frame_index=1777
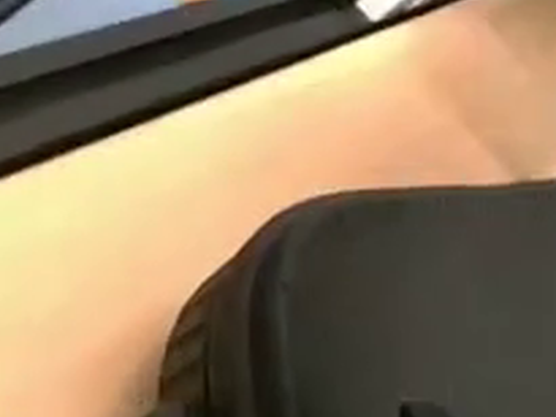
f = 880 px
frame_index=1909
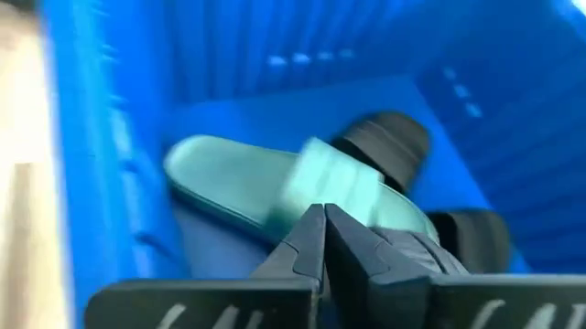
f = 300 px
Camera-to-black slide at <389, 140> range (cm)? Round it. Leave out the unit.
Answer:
35
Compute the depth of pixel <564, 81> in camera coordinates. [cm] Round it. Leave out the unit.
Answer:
29
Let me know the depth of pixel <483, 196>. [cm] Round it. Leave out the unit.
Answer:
39
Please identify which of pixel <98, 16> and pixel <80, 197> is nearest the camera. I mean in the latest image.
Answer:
pixel <80, 197>
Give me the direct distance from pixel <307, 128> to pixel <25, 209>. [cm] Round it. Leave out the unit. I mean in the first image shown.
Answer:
7
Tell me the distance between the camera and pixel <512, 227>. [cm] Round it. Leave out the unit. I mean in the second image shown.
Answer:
37
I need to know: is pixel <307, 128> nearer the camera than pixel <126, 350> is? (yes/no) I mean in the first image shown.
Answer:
No
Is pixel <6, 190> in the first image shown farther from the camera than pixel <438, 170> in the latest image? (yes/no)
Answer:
No
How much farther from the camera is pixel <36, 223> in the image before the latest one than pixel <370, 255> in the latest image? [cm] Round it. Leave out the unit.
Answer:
8
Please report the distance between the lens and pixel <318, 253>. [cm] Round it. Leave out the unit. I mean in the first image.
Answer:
13
